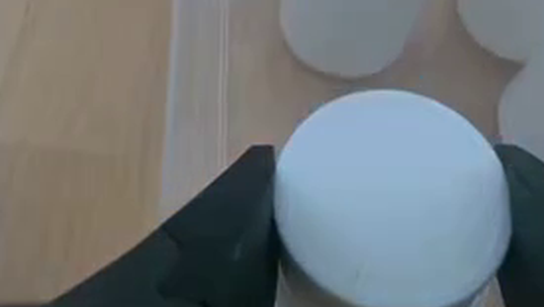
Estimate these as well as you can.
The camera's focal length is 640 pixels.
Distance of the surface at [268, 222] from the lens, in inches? 3.4 inches.
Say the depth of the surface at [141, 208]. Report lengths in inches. 7.0 inches.
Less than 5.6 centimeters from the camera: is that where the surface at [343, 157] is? No.
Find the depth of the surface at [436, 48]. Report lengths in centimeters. 19.8 centimeters.
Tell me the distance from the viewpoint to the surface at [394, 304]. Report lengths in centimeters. 8.5 centimeters.
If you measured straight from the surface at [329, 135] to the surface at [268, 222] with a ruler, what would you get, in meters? 0.018 meters.
